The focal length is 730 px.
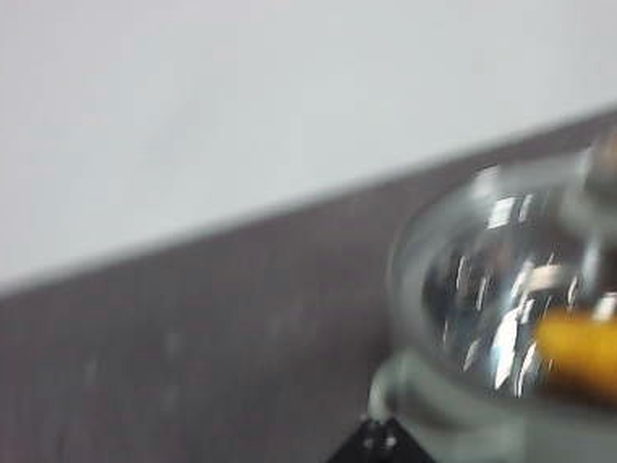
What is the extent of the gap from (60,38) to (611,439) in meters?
0.590

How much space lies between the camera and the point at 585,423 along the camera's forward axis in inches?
10.07

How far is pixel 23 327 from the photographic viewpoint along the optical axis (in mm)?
667

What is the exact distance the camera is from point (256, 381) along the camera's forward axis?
21.23 inches

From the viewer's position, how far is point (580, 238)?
1.084ft

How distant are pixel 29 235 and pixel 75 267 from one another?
51 mm

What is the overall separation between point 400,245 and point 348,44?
1.399ft

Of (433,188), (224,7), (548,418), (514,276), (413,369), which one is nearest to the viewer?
(548,418)

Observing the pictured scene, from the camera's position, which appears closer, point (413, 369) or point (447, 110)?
point (413, 369)

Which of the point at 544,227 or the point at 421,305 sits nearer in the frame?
the point at 421,305

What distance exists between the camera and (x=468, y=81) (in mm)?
834

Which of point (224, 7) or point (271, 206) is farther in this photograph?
point (271, 206)

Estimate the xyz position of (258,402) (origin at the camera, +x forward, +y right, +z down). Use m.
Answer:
(0.518, -0.036, 0.121)

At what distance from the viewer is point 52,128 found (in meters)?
0.711

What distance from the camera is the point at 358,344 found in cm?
55.7

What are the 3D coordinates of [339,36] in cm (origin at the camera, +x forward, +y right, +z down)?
(76.5, 3.2, -19.6)

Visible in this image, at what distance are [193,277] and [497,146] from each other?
39.4cm

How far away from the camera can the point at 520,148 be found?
0.844m

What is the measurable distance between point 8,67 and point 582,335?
53.9cm

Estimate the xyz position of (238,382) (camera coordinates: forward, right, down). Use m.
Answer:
(0.541, -0.051, 0.112)

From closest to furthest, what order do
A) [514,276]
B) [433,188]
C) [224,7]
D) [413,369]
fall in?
[413,369]
[514,276]
[224,7]
[433,188]

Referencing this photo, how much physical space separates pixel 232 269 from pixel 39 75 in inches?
9.33

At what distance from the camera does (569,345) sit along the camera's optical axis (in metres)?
0.381
